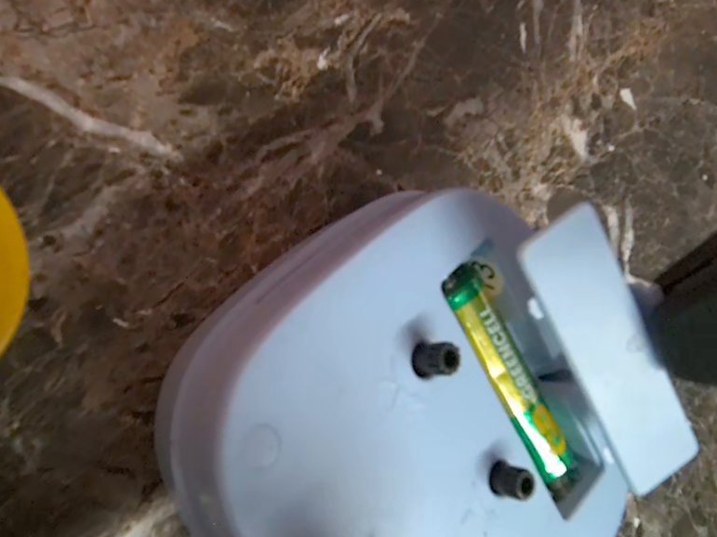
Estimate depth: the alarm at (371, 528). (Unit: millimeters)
approx. 111mm
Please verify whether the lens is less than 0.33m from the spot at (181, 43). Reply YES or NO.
YES
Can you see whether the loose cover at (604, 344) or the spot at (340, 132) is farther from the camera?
the spot at (340, 132)
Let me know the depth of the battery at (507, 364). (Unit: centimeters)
approx. 13.0cm
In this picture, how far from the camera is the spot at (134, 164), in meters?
approx. 0.134m
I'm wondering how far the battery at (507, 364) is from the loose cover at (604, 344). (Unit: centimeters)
approx. 1.9cm
